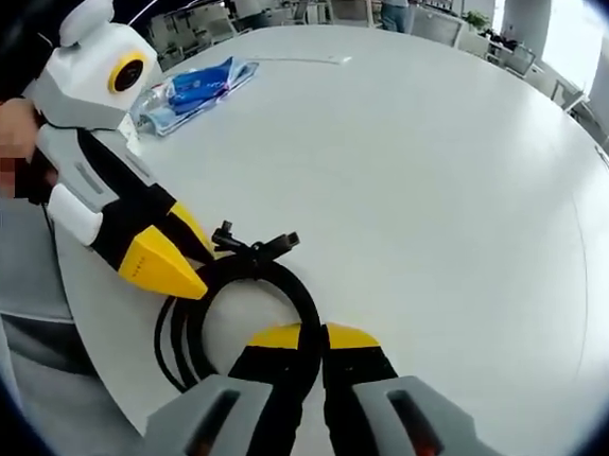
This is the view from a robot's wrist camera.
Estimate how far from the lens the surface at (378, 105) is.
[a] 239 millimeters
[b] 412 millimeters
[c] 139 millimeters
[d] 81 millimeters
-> [a]
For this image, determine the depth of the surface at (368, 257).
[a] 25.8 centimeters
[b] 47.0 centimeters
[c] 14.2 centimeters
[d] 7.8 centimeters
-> [c]
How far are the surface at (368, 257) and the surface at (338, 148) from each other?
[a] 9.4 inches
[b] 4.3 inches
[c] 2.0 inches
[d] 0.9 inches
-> [b]
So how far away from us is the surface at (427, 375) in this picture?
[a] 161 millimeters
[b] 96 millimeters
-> [b]
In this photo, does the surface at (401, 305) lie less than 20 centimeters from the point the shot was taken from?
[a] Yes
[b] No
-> [a]
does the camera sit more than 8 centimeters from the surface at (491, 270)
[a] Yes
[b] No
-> [a]
